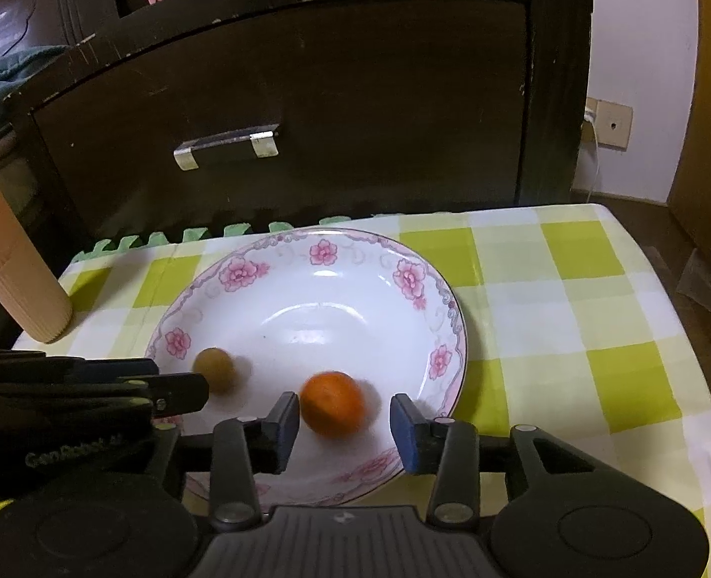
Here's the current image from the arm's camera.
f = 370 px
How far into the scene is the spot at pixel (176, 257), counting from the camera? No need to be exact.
12 in.

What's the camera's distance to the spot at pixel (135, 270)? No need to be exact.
12 in.

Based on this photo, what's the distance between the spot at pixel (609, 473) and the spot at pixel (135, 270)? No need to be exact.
15 in.

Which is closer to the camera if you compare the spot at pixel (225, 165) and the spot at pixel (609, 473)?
The spot at pixel (609, 473).

